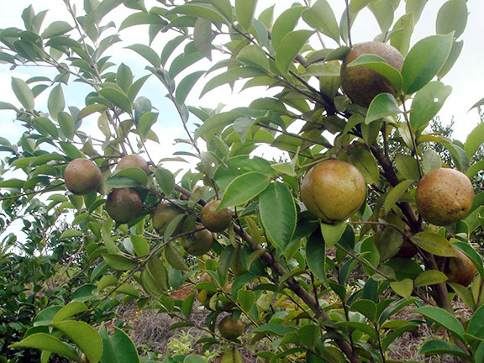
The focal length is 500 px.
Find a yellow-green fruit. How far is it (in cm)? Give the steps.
Location: (333, 191)
Edges: (301, 197), (365, 185)
Size in pixels = sqrt((365 - 301)^2 + (197 - 185)^2) = 65 px
Real size: about 4.8 cm
Depth = focal length * real size / size in pixels = 500 * 4.8 / 65 = 36.9 cm
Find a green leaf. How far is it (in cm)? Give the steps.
Location: (47, 345)
Edges: (10, 344), (77, 355)
Size in pixels = sqrt((77 - 10)^2 + (355 - 344)^2) = 68 px
Real size: about 4.8 cm
Depth = focal length * real size / size in pixels = 500 * 4.8 / 68 = 35.3 cm
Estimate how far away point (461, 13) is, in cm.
43.0
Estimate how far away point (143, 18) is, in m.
0.492
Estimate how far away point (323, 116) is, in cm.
43.2
